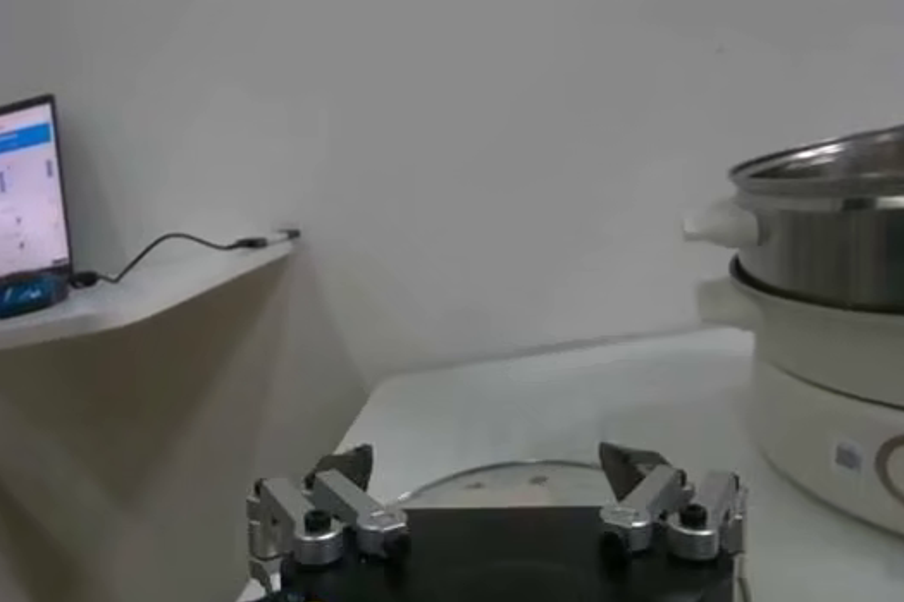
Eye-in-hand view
the handle at column 725, row 224 est. width	4.6 centimetres.
the handle at column 725, row 224 range from camera	37.6 centimetres.
